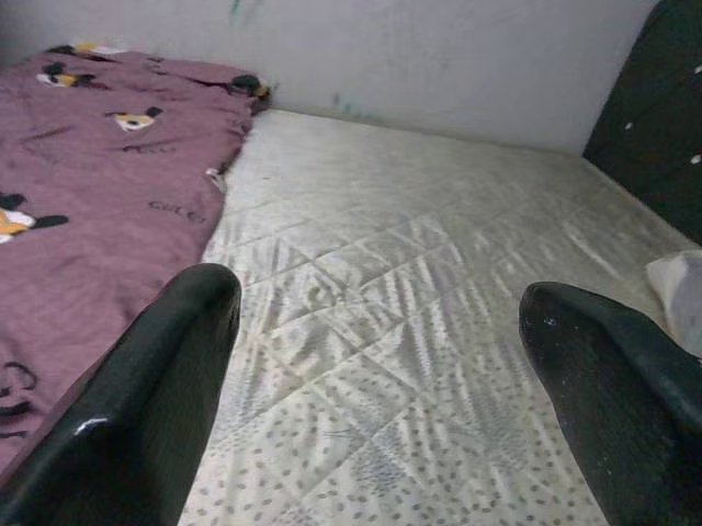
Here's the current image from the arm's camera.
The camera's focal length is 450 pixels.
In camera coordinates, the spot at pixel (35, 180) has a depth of 75cm.
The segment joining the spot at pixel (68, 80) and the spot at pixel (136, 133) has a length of 33cm.
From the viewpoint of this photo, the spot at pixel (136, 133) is 95cm away.
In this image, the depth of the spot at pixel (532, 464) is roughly 48cm.
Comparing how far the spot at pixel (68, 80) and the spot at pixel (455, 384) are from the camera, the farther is the spot at pixel (68, 80).
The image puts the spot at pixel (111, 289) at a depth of 54cm.
